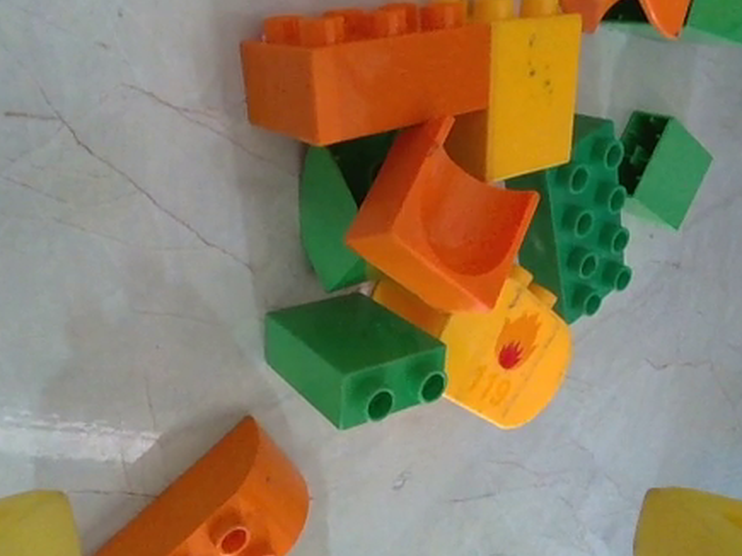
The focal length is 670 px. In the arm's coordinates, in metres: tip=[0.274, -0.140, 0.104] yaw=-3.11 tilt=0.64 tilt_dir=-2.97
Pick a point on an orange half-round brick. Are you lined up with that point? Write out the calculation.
Orange half-round brick: at (181, 538)
Where the gripper would land, going straight down: (134, 314)
Error right in the image ≈ -0.001 m
Error up in the image ≈ -0.055 m
Image right, in the arm's axes = (cos(yaw), sin(yaw)) = (cos(-3.11), sin(-3.11)) = (-1.000, -0.032)
Image up, in the arm's axes = (-sin(yaw), cos(yaw)) = (0.032, -1.000)
Move = error right × image right + error up × image up = -0.001 × (-1.000, -0.032) + (-0.055) × (0.032, -1.000) = (-0.001, 0.055) m
Goal = tip + move = (0.274, -0.140) + (-0.001, 0.055) = (0.273, -0.085) m
Distance to move = √((-0.001)² + 0.055²) = 0.055 m
Lined up (within 0.02 m)? 0.055 ≥ 0.02, so no
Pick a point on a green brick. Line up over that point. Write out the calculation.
Green brick: at (352, 355)
Where the gripper would land, going straight down: (134, 314)
Error right in the image ≈ 0.041 m
Error up in the image ≈ -0.010 m
Image right, in the arm's axes = (cos(yaw), sin(yaw)) = (cos(-3.11), sin(-3.11)) = (-1.000, -0.032)
Image up, in the arm's axes = (-sin(yaw), cos(yaw)) = (0.032, -1.000)
Move = error right × image right + error up × image up = 0.041 × (-1.000, -0.032) + (-0.010) × (0.032, -1.000) = (-0.041, 0.009) m
Goal = tip + move = (0.274, -0.140) + (-0.041, 0.009) = (0.233, -0.131) m
Distance to move = √((-0.041)² + 0.009²) = 0.042 m
Lined up to begin with (within 0.02 m)? 0.042 ≥ 0.02, so no
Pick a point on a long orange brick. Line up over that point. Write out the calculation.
Long orange brick: at (360, 74)
Where the gripper would land, going straight down: (134, 314)
Error right in the image ≈ 0.042 m
Error up in the image ≈ 0.055 m
Image right, in the arm's axes = (cos(yaw), sin(yaw)) = (cos(-3.11), sin(-3.11)) = (-1.000, -0.032)
Image up, in the arm's axes = (-sin(yaw), cos(yaw)) = (0.032, -1.000)
Move = error right × image right + error up × image up = 0.042 × (-1.000, -0.032) + 0.055 × (0.032, -1.000) = (-0.040, -0.056) m
Goal = tip + move = (0.274, -0.140) + (-0.040, -0.056) = (0.234, -0.196) m
Distance to move = √((-0.040)² + (-0.056)²) = 0.069 m
Lined up to begin with (within 0.02 m)? 0.069 ≥ 0.02, so no
